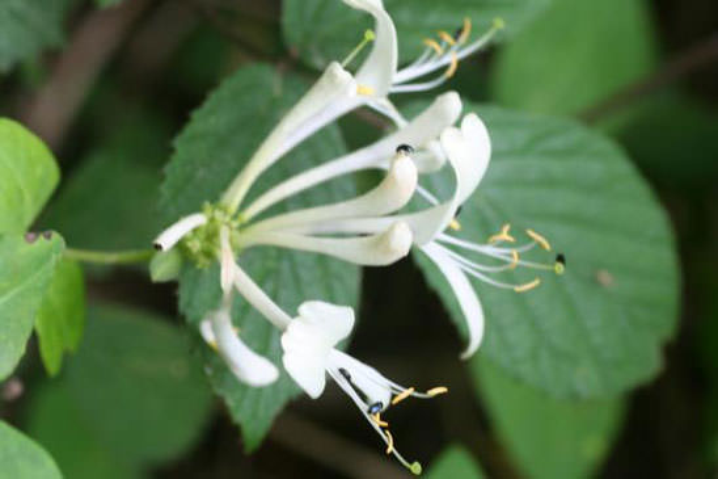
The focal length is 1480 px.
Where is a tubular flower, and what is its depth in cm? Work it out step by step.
Location: (342, 368)
Endpoints: (294, 319), (419, 471)
Span in pixels = √((419 - 294)² + (471 - 319)²) = 197 px
True span ≈ 2.1 cm
Depth = focal length · true span / span in pixels = 1480 · 2.1 / 197 = 15.8 cm
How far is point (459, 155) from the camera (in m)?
0.161
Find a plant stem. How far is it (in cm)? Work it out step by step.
Location: (109, 256)
Endpoints: (64, 255), (151, 256)
Span in pixels = √((151 - 64)² + (256 - 255)²) = 87 px
True span ≈ 1.1 cm
Depth = focal length · true span / span in pixels = 1480 · 1.1 / 87 = 18.7 cm
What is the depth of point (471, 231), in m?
0.213
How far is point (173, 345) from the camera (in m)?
0.278
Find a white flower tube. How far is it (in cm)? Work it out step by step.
Location: (371, 152)
Endpoints: (243, 213), (460, 110)
Span in pixels = √((460 - 243)² + (213 - 110)²) = 240 px
True span ≈ 2.9 cm
Depth = focal length · true span / span in pixels = 1480 · 2.9 / 240 = 17.9 cm
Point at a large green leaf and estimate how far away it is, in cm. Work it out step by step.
Location: (265, 265)
Endpoints: (244, 68), (260, 441)
Span in pixels = √((260 - 244)² + (441 - 68)²) = 373 px
True span ≈ 4.9 cm
Depth = focal length · true span / span in pixels = 1480 · 4.9 / 373 = 19.4 cm
